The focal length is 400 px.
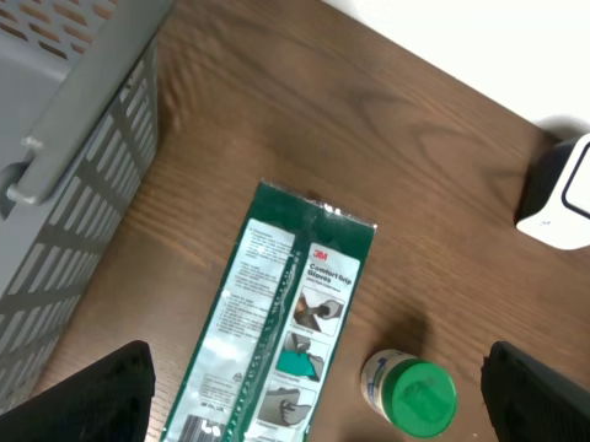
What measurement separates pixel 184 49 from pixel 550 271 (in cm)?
52.2

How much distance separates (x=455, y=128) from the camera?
1.648ft

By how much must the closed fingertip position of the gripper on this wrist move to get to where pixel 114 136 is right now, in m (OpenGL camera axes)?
(-0.108, 0.082, -0.140)

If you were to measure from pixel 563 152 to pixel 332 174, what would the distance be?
27.7cm

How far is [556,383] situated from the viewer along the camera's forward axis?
6.8 centimetres

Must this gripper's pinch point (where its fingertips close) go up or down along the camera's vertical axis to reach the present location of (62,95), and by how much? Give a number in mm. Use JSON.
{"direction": "up", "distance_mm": 79}

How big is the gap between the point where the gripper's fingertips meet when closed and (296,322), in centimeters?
32.2

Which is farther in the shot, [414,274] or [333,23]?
[333,23]

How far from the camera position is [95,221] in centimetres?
27.9

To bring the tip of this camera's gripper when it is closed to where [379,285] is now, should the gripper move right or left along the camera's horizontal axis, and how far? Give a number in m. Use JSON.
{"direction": "right", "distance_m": 0.091}

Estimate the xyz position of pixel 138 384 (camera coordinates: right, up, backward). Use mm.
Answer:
(-35, -36, -90)

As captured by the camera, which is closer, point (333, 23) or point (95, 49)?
point (95, 49)

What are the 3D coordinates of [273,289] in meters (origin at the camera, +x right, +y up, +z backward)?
(-0.021, -0.070, -0.413)

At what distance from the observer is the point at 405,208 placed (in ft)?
1.542

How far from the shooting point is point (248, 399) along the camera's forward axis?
0.387m

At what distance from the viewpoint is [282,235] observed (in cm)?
42.6

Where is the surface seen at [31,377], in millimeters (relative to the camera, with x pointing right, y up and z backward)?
(-200, -119, -312)

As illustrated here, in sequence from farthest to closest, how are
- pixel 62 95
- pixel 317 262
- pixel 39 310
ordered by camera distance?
pixel 317 262
pixel 39 310
pixel 62 95

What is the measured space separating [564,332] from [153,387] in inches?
21.71

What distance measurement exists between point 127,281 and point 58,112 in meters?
0.284

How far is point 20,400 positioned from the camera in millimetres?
316

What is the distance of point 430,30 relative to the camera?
465 mm

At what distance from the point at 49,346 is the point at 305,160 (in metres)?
0.297

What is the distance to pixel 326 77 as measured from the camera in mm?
478

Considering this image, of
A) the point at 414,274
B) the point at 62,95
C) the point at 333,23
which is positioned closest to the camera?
the point at 62,95

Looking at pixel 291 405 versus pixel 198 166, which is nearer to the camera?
pixel 291 405

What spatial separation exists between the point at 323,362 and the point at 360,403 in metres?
0.065
